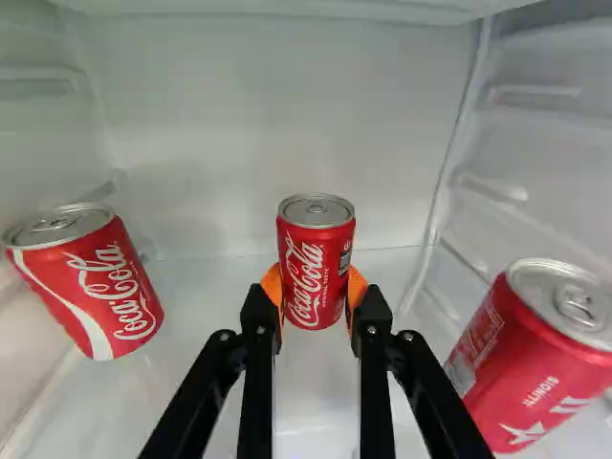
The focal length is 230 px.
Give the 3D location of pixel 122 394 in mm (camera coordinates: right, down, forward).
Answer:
(-166, 135, 193)

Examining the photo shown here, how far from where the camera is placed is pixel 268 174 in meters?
0.255

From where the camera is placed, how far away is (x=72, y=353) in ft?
0.562

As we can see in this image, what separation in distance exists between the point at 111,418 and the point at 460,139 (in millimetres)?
428

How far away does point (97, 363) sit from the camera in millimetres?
184

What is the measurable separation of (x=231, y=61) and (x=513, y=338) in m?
0.276

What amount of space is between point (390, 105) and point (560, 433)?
30.6 centimetres

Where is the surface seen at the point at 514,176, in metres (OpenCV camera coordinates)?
(0.190, -0.059, 0.213)

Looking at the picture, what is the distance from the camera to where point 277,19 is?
18.7 centimetres

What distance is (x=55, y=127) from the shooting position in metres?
0.166

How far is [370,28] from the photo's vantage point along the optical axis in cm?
19.8

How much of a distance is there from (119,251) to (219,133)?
0.143 metres

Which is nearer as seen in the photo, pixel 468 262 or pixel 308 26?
pixel 308 26

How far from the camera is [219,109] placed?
0.217 metres

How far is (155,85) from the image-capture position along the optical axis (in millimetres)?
200

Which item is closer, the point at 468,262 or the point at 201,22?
the point at 201,22

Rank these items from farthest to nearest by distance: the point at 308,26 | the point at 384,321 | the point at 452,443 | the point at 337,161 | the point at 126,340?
the point at 337,161, the point at 308,26, the point at 126,340, the point at 384,321, the point at 452,443

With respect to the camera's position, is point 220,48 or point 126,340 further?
point 220,48

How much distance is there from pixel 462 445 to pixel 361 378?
0.132ft

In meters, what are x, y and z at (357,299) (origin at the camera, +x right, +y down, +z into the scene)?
(0.025, 0.036, 0.134)

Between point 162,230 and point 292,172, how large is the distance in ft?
0.564

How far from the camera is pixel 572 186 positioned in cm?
16.9

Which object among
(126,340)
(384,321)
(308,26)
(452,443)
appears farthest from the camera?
(308,26)
